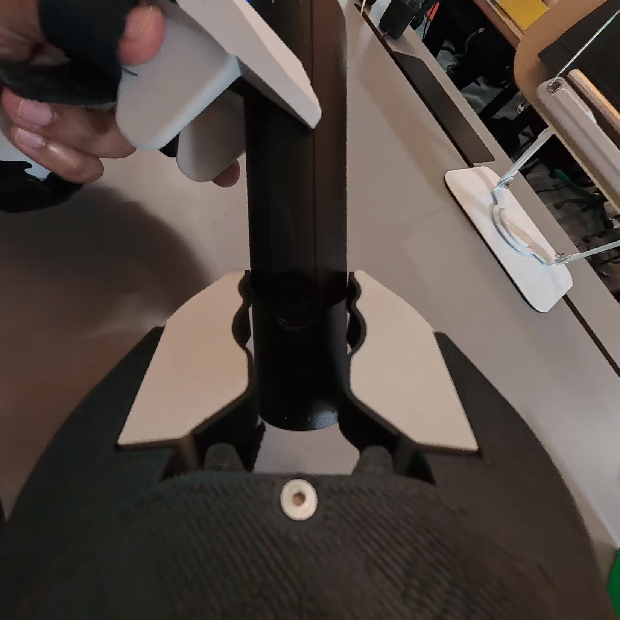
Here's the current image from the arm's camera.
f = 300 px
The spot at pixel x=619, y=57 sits 0.270m from the camera.
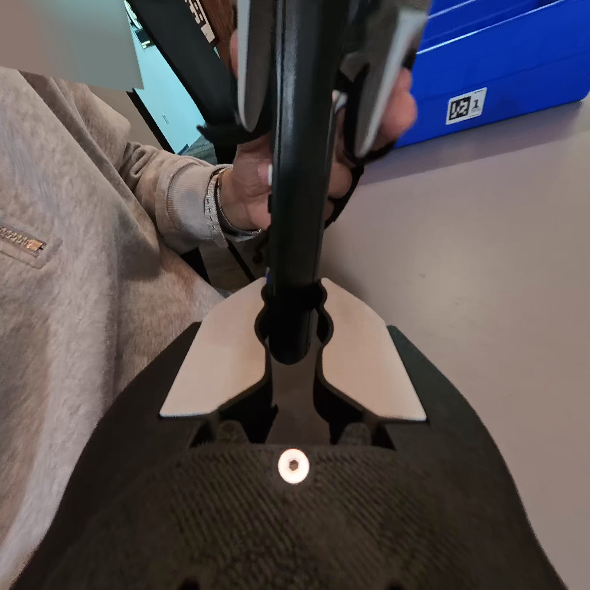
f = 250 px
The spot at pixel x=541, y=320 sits 0.162m from the camera.
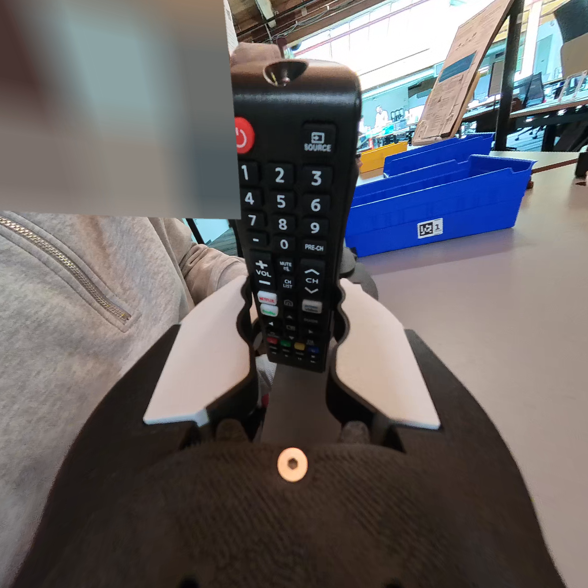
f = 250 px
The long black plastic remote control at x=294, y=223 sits 0.094m from the camera.
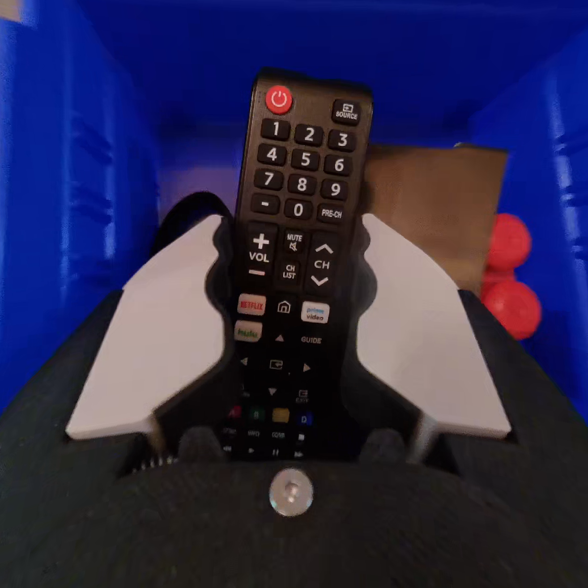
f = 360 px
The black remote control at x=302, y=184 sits 0.121m from the camera.
